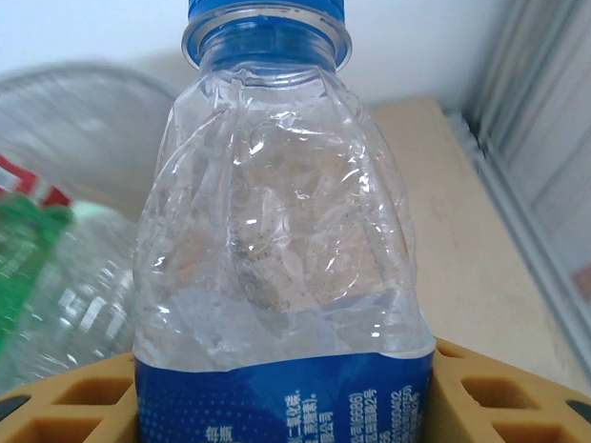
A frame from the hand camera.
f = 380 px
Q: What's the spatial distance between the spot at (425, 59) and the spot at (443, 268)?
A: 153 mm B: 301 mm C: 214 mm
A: B
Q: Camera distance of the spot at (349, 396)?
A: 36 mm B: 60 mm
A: B
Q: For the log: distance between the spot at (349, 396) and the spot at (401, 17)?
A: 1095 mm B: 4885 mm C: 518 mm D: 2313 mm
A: C
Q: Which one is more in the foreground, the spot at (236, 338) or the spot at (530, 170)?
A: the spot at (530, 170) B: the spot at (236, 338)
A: B
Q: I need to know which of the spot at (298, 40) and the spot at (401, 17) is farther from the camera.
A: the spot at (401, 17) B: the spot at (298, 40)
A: A
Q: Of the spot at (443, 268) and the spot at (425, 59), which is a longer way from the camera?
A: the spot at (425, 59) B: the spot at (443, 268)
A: A
